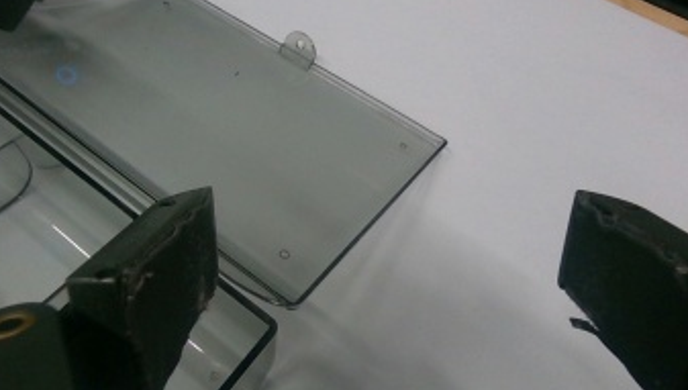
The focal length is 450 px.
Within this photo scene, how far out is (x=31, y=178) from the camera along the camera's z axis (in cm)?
17.6

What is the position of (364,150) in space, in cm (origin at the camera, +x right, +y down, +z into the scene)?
(1.0, -2.1, 20.8)

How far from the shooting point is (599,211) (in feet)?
0.27

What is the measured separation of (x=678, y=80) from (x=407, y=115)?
0.604ft

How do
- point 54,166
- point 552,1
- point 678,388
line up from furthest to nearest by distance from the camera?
point 552,1 → point 54,166 → point 678,388

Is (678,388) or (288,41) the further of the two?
(288,41)

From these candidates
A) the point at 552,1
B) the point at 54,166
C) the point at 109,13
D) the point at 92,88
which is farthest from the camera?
the point at 552,1

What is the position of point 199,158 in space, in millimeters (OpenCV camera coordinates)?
(-63, -16, 194)

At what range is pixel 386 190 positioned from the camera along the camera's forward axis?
0.647 feet

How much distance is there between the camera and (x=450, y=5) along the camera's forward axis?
28.4 cm

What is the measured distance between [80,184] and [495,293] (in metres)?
0.17

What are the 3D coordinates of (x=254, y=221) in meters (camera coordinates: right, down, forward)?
(-0.036, 0.011, 0.180)

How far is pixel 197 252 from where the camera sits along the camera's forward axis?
0.08 metres

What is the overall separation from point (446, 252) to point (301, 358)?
7.3cm

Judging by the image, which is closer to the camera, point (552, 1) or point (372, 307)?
point (372, 307)

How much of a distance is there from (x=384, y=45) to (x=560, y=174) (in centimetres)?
11.8

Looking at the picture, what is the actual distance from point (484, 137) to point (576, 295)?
5.85 inches

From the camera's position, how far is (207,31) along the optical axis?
0.787 feet

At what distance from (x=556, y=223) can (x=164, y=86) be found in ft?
0.64

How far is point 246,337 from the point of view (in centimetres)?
15.3

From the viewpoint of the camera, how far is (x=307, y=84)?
0.745 feet

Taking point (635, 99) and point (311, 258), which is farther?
point (635, 99)

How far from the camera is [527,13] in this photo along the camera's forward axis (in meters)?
0.29
